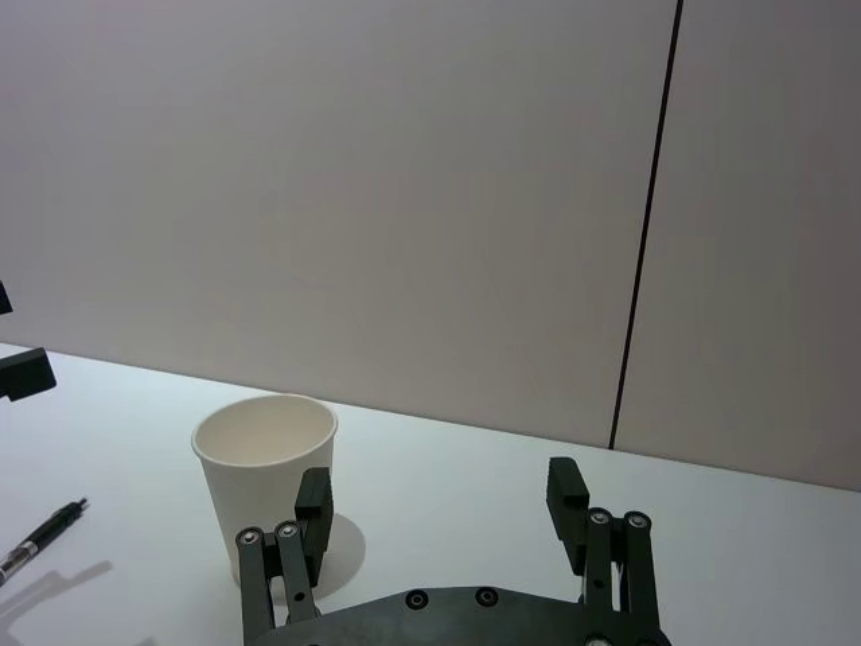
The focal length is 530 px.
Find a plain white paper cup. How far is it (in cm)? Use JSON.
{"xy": [256, 447], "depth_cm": 37.1}
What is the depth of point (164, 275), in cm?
60.2
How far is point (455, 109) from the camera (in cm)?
44.9
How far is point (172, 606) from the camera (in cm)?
34.0
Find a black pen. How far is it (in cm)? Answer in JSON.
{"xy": [67, 514], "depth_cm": 41.1}
